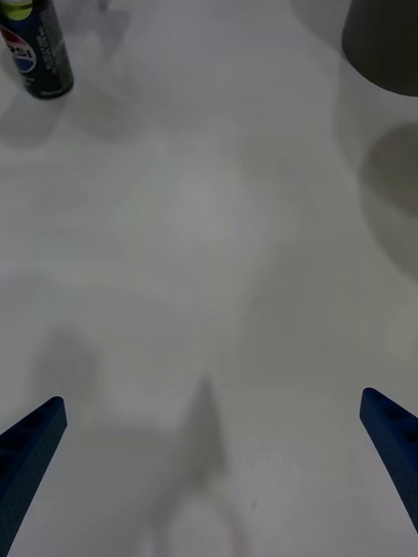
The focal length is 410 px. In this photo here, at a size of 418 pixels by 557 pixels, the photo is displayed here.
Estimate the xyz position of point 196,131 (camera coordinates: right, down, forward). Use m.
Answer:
(-0.013, -0.154, 0.426)

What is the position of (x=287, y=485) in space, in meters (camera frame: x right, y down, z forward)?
(0.059, 0.157, 0.298)

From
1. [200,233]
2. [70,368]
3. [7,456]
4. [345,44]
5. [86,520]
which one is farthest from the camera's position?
[345,44]

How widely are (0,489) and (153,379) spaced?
0.23m

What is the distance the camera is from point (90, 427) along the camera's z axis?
298mm

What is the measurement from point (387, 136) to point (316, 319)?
0.811ft

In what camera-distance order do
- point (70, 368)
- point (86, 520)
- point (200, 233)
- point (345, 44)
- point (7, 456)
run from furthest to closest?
1. point (345, 44)
2. point (200, 233)
3. point (70, 368)
4. point (86, 520)
5. point (7, 456)

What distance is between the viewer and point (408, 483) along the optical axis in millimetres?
108

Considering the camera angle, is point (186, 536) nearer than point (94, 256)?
Yes

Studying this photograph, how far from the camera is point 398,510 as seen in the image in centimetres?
30.2

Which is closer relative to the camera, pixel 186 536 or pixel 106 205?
pixel 186 536

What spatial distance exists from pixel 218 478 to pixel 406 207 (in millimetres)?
325

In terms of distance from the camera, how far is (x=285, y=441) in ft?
1.02

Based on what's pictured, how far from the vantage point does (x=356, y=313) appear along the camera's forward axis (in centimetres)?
36.1

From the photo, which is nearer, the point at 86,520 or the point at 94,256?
the point at 86,520

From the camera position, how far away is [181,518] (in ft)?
0.92

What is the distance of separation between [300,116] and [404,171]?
0.13 meters

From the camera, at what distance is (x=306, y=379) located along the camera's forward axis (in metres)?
0.33

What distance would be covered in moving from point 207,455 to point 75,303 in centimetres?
16.1

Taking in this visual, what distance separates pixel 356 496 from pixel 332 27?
545 millimetres

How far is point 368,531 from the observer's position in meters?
0.29

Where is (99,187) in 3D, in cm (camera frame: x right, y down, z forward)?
(-10.3, -8.6, 38.4)

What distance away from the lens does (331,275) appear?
0.37 meters
